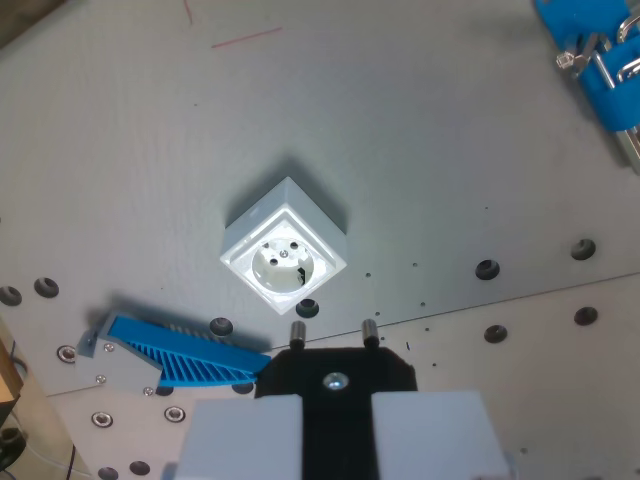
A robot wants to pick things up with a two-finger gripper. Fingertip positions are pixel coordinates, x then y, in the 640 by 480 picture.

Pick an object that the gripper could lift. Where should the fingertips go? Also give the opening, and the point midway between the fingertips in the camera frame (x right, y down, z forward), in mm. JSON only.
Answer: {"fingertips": [[233, 208], [353, 256]], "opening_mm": 90, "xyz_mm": [-20, -11, 416]}

